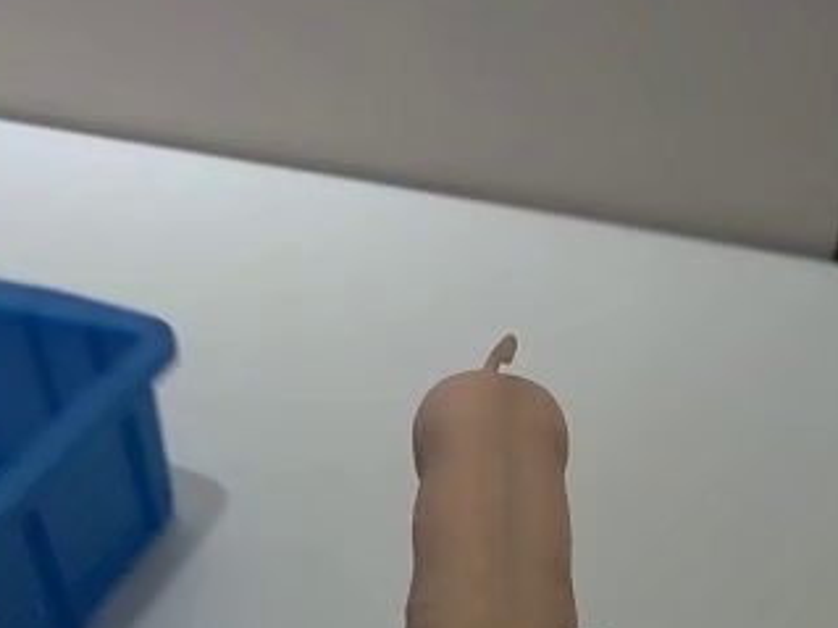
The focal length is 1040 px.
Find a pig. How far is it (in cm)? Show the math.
Position in the image: (489, 605)
Edge pixels: (405, 614), (573, 597)
Apparent size = √((573 - 405)² + (614 - 597)²) = 169 px
Real size ≈ 2.8 cm
Distance from the camera = focal length × real size / apparent size = 1040 × 2.8 / 169 = 17.2 cm
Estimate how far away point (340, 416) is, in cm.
40.2
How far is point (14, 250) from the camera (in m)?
0.495
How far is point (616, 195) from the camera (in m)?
0.532
